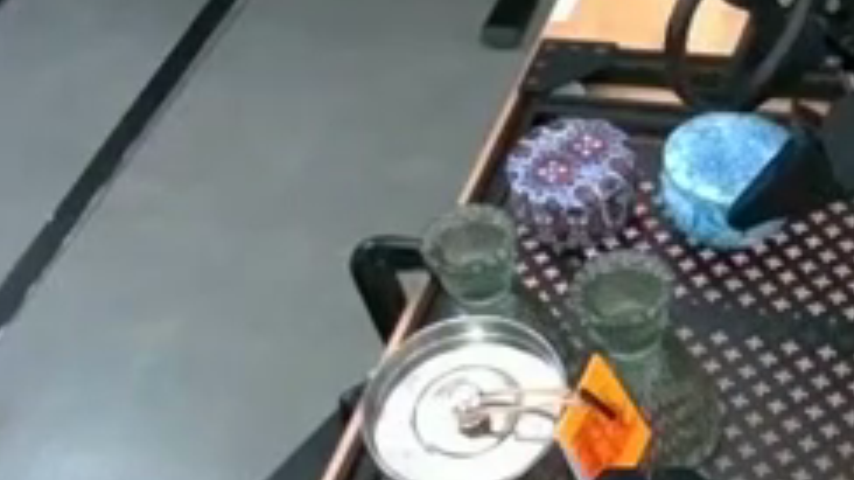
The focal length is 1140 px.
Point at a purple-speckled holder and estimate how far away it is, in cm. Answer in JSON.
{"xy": [575, 173], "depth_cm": 54.0}
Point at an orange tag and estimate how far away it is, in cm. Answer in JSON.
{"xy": [600, 429], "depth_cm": 40.7}
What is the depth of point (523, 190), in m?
0.54
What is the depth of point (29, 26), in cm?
262.1
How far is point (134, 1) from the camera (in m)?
2.62
